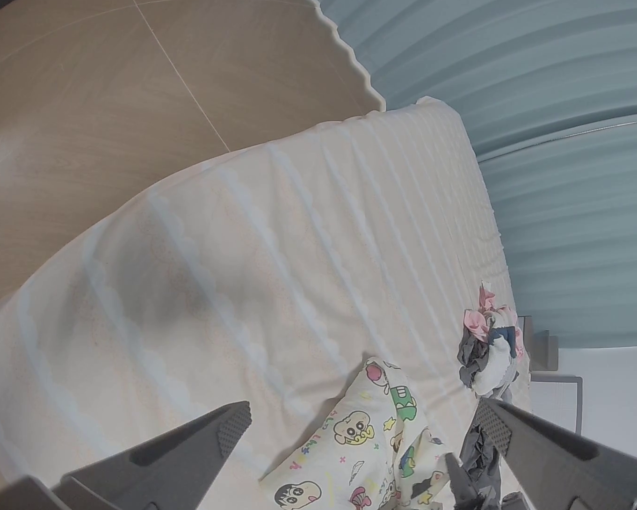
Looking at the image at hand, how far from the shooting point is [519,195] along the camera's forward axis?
1072 mm

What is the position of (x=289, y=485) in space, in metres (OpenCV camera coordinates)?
(-0.040, 0.224, 0.179)

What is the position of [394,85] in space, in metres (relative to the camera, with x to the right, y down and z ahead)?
(0.393, -0.985, 1.213)

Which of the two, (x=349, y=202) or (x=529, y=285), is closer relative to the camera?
(x=349, y=202)

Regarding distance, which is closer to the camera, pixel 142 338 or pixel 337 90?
pixel 142 338

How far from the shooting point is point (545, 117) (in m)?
0.778

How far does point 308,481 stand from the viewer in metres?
0.185

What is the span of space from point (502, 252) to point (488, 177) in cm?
45.5

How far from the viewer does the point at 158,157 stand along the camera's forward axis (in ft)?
1.930

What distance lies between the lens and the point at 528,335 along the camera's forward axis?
1417 mm

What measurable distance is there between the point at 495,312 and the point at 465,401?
0.296m

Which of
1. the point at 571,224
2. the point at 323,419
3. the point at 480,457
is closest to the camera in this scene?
the point at 323,419

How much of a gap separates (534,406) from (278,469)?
1.997m

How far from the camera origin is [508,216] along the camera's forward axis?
3.871 feet

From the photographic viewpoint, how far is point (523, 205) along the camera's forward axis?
1.080 meters

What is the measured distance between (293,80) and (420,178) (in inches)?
30.94

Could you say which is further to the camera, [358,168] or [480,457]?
[480,457]

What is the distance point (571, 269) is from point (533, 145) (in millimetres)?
847

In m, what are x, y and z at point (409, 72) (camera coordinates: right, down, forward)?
(0.450, -1.021, 1.117)

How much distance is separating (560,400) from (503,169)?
5.479 feet

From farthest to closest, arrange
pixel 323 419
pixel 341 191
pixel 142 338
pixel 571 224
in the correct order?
pixel 571 224 > pixel 341 191 > pixel 323 419 > pixel 142 338

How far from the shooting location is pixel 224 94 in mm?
737

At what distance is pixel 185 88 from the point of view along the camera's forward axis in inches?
25.85
